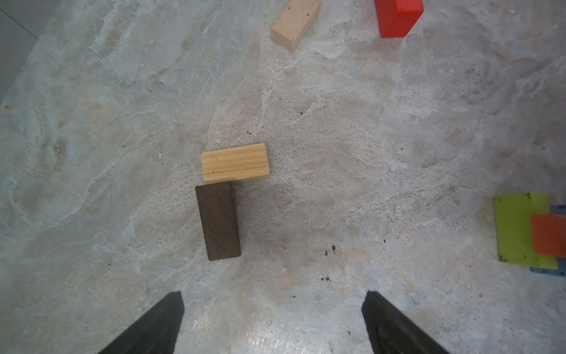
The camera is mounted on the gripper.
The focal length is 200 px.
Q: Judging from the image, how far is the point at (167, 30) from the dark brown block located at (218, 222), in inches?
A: About 8.2 in.
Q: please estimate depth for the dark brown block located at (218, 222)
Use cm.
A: About 17.2 cm.
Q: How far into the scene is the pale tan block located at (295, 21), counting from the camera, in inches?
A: About 8.3 in.
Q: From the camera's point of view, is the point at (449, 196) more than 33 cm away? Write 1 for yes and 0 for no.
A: 0
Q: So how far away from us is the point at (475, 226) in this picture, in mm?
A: About 195 mm.
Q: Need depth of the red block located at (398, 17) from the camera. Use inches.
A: About 8.1 in.
